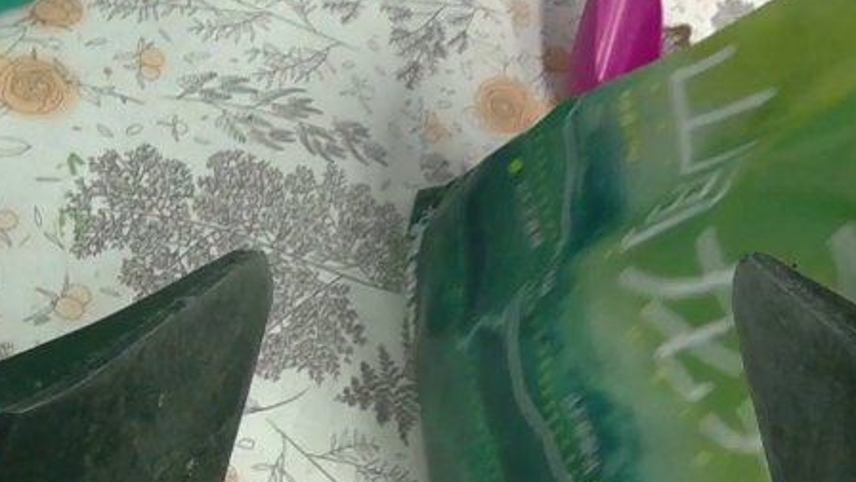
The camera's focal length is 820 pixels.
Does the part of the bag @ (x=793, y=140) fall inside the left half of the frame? no
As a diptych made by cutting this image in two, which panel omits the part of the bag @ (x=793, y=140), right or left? left
